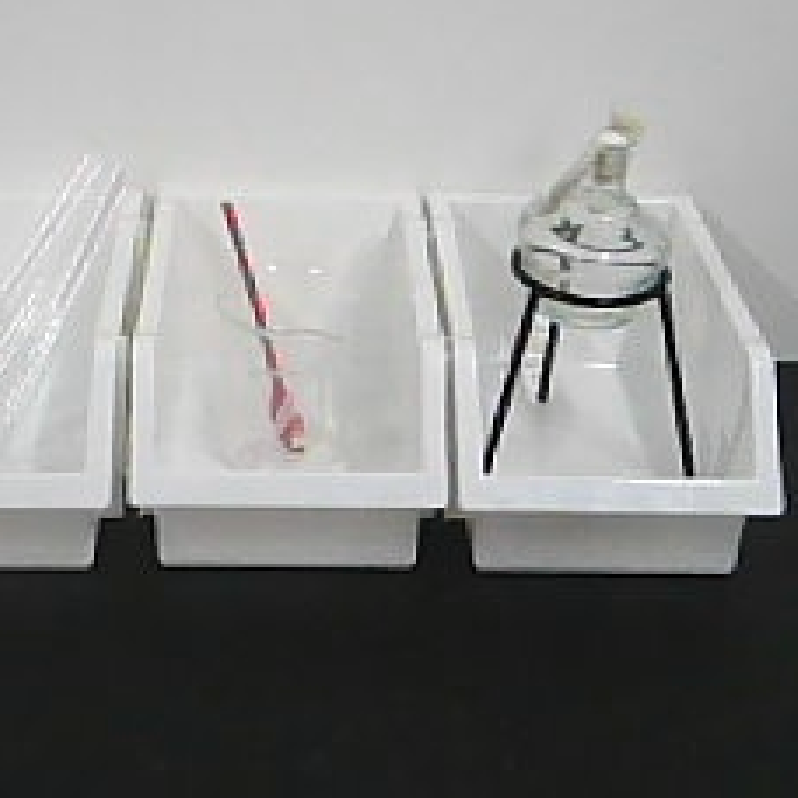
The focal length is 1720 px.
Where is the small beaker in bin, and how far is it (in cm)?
(250, 432), 97.1 cm
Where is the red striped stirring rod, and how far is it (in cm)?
(292, 425), 96.3 cm
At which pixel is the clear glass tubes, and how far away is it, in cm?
(36, 320), 99.5 cm
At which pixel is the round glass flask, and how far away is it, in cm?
(593, 253), 91.5 cm
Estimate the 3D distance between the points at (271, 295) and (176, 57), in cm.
15.0
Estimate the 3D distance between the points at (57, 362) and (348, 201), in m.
0.20
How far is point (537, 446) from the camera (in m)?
0.96
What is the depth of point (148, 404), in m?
0.84
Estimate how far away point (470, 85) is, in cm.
98.3
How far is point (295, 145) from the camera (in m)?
1.00
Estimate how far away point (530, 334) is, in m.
1.02
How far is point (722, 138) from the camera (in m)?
0.99
